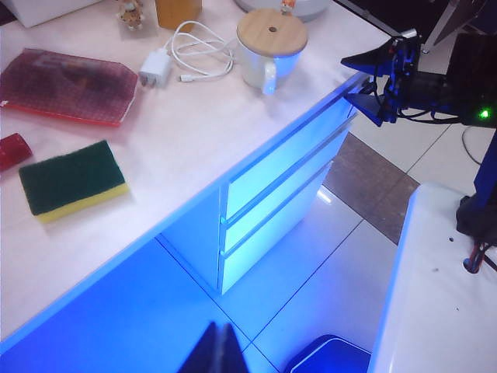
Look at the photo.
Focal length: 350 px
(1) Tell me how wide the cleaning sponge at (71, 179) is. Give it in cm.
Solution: 7.0
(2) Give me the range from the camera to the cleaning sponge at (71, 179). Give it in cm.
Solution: 41.0
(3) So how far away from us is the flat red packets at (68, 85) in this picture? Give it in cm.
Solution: 48.0
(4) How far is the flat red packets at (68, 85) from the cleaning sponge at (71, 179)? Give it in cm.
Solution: 15.3
